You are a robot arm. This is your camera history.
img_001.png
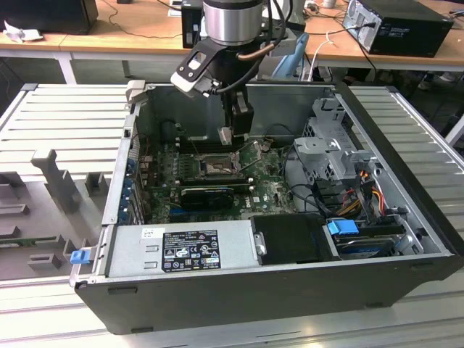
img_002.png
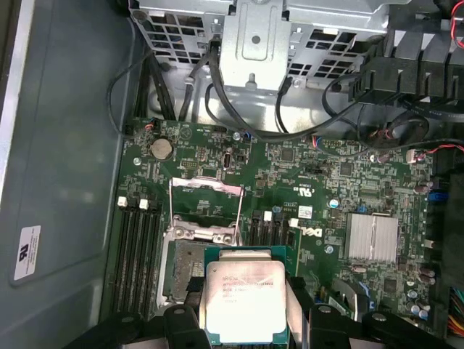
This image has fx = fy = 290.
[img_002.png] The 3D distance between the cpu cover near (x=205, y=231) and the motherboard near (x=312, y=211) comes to 10.5 cm.
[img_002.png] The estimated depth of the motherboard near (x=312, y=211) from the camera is 27.8 cm.
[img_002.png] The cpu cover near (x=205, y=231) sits 26.9 cm from the camera.
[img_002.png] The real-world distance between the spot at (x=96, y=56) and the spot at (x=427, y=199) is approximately 32.0 cm.
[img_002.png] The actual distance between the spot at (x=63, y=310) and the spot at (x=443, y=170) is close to 34.7 cm.
